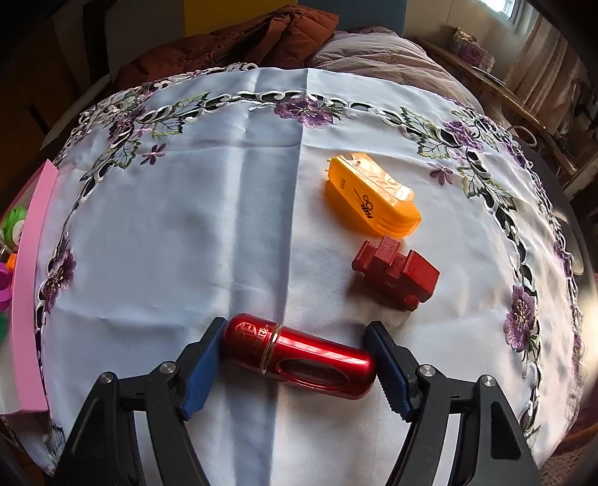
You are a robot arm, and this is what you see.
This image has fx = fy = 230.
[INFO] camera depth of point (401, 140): 18.5cm
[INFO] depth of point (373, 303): 12.4cm
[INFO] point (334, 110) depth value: 19.5cm
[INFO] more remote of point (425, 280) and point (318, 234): point (318, 234)
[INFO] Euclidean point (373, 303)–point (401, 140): 16.6cm
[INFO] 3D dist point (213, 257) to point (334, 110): 18.6cm
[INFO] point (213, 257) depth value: 12.9cm
